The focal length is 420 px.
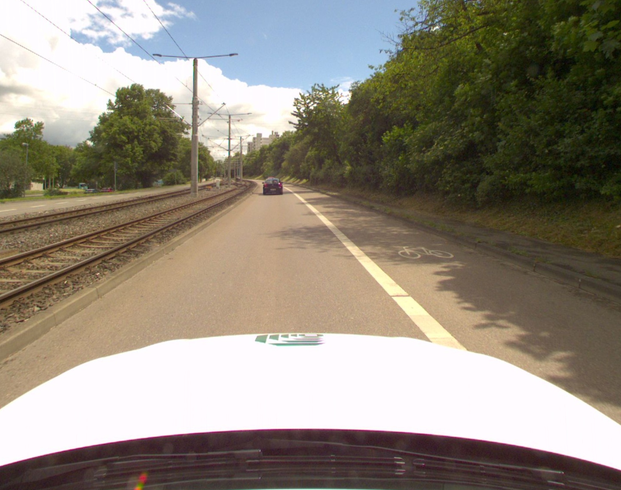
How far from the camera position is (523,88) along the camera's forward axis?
11482mm

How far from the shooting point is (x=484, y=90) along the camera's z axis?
38.6 ft

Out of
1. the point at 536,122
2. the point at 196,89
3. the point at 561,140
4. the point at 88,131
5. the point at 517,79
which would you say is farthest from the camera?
the point at 88,131

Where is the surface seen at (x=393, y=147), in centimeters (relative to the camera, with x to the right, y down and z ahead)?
(390, -460, 1971)

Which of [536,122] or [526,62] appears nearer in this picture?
[536,122]

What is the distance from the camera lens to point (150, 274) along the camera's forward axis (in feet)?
22.0

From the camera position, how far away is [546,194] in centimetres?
979

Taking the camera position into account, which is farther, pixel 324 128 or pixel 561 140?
pixel 324 128

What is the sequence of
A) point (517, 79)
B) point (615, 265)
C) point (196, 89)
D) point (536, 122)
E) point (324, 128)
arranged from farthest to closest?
point (324, 128), point (196, 89), point (517, 79), point (536, 122), point (615, 265)

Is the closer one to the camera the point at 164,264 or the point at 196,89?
the point at 164,264

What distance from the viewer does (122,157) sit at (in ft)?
151

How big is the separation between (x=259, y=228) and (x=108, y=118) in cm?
4234

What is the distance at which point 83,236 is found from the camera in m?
10.1

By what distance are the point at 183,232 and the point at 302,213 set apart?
7.24 m

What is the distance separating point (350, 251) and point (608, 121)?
5950mm

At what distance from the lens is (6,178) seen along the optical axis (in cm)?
3654

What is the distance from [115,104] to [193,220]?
42321mm

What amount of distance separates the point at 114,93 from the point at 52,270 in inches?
1880

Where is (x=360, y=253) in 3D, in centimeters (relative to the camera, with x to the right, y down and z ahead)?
(97, 12, 862)

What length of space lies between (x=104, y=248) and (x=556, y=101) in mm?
10843

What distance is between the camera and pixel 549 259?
7.15 m

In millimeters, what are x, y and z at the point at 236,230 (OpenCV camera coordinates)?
(-2164, -429, 12042)

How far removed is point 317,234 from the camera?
11.3m
